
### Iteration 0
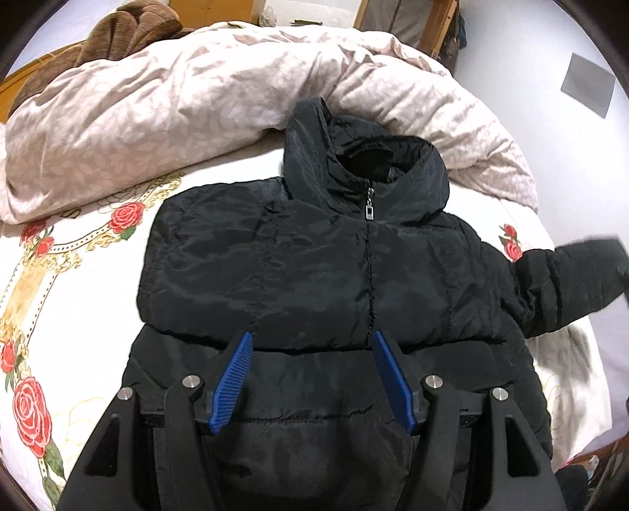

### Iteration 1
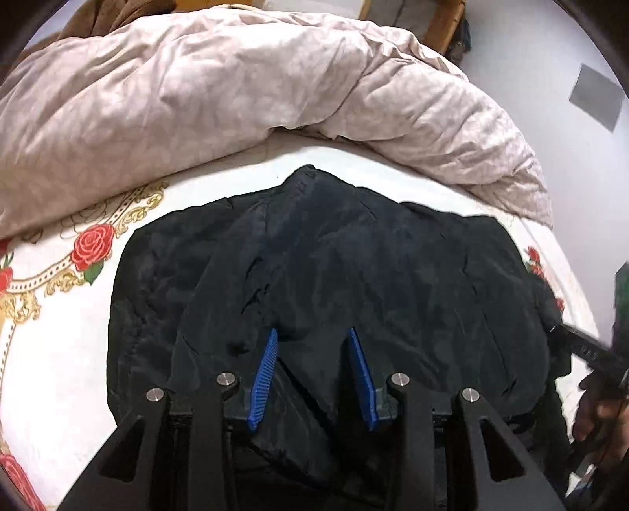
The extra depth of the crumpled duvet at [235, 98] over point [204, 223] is 7 centimetres.
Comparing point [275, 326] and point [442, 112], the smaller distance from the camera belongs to point [275, 326].
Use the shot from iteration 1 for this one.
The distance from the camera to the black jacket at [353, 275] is 15 centimetres.
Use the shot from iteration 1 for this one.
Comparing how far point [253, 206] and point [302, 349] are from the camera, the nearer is point [302, 349].
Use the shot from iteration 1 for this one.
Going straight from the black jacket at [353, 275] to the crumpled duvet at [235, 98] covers 25 centimetres.
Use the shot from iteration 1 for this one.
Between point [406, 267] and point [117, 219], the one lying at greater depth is point [117, 219].
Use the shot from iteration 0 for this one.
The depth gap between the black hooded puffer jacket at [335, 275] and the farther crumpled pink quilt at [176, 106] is 4 centimetres.
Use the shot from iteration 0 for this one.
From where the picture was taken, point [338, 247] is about 22 centimetres away.
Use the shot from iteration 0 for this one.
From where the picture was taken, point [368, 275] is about 21 centimetres away.
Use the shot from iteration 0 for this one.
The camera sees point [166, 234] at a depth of 19 centimetres.
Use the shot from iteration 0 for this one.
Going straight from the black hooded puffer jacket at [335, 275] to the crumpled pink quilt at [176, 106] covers 32 centimetres.
